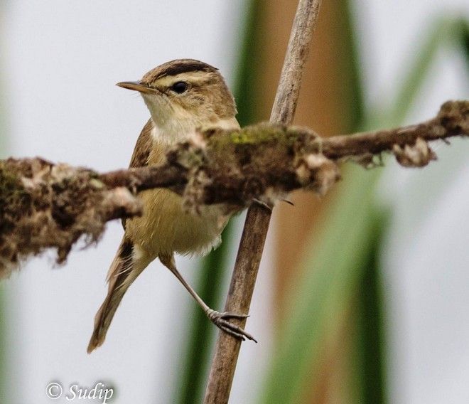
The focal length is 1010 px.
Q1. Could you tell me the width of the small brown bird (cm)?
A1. Something like 4.2 cm.

